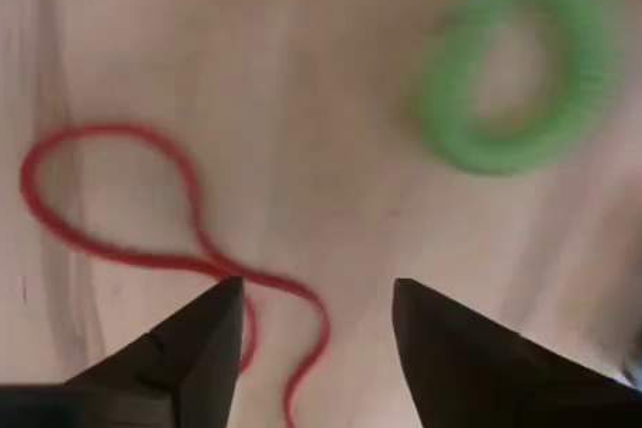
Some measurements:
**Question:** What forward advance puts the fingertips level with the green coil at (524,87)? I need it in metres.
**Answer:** 0.015 metres ahead.

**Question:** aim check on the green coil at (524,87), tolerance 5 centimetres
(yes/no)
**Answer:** no

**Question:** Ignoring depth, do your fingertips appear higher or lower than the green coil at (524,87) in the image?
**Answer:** The fingertips are lower in the image.

